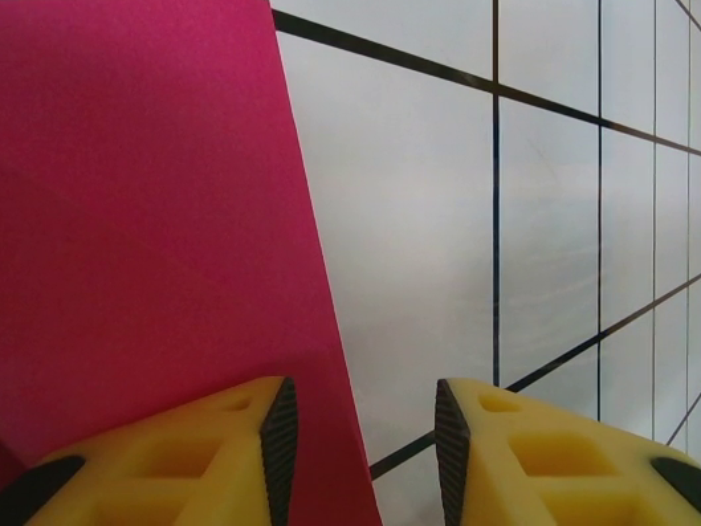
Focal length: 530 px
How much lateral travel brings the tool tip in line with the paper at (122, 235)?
Approximately 3.7 centimetres to the left.
